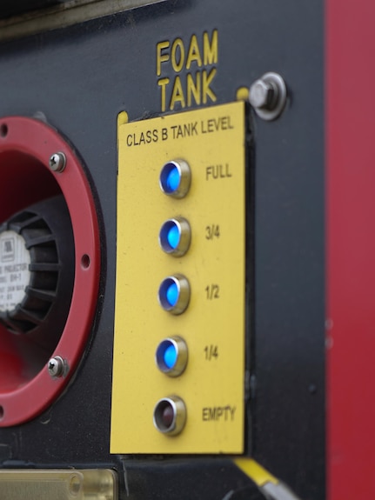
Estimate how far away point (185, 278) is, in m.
0.692
